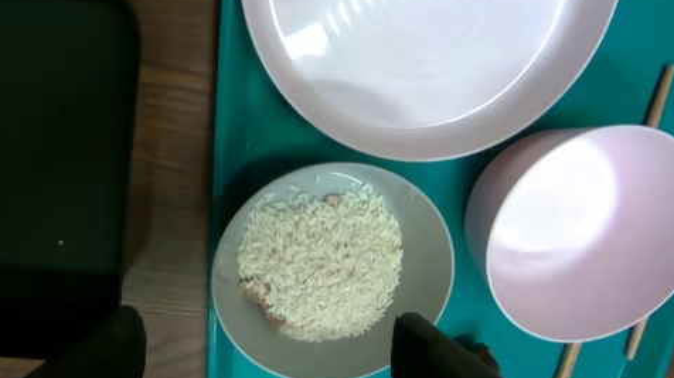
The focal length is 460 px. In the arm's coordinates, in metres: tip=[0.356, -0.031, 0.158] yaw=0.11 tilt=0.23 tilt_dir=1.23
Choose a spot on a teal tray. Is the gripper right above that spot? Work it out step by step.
Teal tray: at (667, 23)
Going straight down, the gripper lands at: (239, 158)
Offset right in the image: about 0.237 m
Offset up in the image: about 0.073 m
Image right, in the arm's axes = (cos(yaw), sin(yaw)) = (cos(0.11), sin(0.11)) = (0.994, 0.110)
Image up, in the arm's axes = (-sin(yaw), cos(yaw)) = (-0.110, 0.994)
Move = offset right * image right + offset up * image up = 0.237 * (0.994, 0.110) + 0.073 * (-0.110, 0.994) = (0.228, 0.099) m
Goal = tip + move = (0.356, -0.031) + (0.228, 0.099) = (0.584, 0.068) m
Length of the move = sqrt(0.228^2 + 0.099^2) = 0.249 m
Lined up (within 0.02 m)? 0.249 >= 0.02, so no
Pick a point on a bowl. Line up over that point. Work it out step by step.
Bowl: at (340, 360)
Going straight down, the gripper lands at: (239, 158)
Offset right in the image: about 0.053 m
Offset up in the image: about -0.106 m
Image right, in the arm's axes = (cos(yaw), sin(yaw)) = (cos(0.11), sin(0.11)) = (0.994, 0.110)
Image up, in the arm's axes = (-sin(yaw), cos(yaw)) = (-0.110, 0.994)
Move = offset right * image right + offset up * image up = 0.053 * (0.994, 0.110) + (-0.106) * (-0.110, 0.994) = (0.064, -0.100) m
Goal = tip + move = (0.356, -0.031) + (0.064, -0.100) = (0.420, -0.131) m
Length of the move = sqrt(0.064^2 + (-0.100)^2) = 0.119 m
Lined up already (within 0.02 m)? 0.119 >= 0.02, so no
